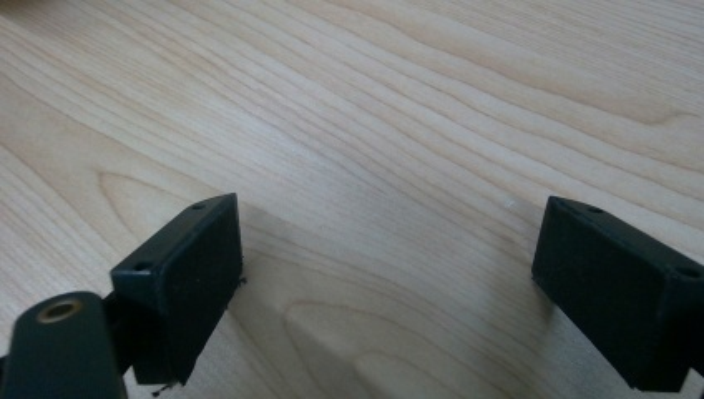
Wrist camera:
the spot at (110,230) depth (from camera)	107 mm
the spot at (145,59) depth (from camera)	140 mm
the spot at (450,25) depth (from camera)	148 mm
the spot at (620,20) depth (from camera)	149 mm
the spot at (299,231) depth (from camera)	106 mm
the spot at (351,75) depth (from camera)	135 mm
